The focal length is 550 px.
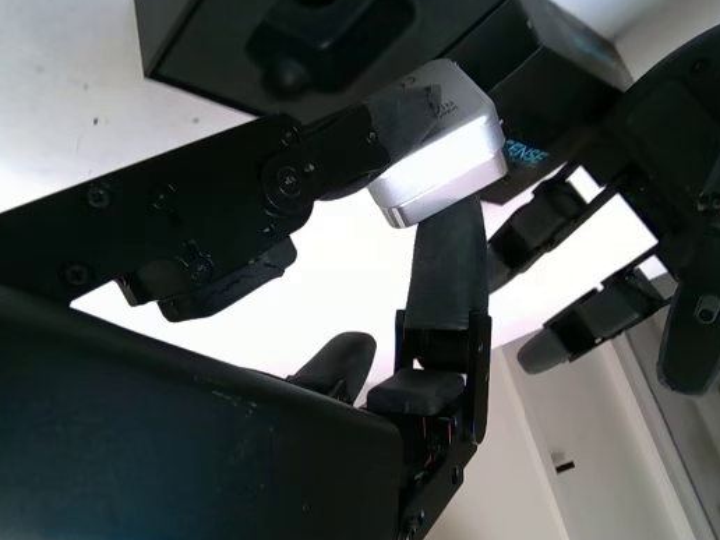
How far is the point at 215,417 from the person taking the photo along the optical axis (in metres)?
0.066

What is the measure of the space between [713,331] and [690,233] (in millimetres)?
63

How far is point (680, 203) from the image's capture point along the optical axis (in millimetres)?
231

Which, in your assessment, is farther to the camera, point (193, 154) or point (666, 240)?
point (666, 240)

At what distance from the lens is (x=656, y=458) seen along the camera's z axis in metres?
1.998

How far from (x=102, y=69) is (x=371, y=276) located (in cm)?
29.8

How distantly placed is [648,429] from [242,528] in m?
2.317

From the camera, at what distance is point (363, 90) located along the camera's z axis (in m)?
0.206

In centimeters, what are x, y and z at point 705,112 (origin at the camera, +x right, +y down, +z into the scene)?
(13.4, -6.1, 21.4)

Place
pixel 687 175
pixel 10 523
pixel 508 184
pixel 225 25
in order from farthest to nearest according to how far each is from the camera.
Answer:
1. pixel 508 184
2. pixel 687 175
3. pixel 225 25
4. pixel 10 523

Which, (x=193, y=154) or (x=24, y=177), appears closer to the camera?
(x=193, y=154)

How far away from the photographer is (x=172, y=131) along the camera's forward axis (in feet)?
0.856

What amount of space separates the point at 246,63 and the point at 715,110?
0.177m

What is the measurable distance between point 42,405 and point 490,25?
0.634 feet

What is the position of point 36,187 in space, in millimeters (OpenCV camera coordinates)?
(-161, -41, 272)

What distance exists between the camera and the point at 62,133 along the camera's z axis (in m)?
0.244

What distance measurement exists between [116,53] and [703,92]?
0.750 feet

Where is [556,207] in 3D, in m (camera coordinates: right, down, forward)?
(0.100, -0.032, 0.281)

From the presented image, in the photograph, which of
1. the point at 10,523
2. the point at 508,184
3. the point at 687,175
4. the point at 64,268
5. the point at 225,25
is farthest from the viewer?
the point at 508,184

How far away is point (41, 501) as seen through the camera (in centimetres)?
5.2

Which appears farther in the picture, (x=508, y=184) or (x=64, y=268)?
(x=508, y=184)

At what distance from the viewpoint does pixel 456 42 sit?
19.9cm

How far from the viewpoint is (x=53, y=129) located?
241mm
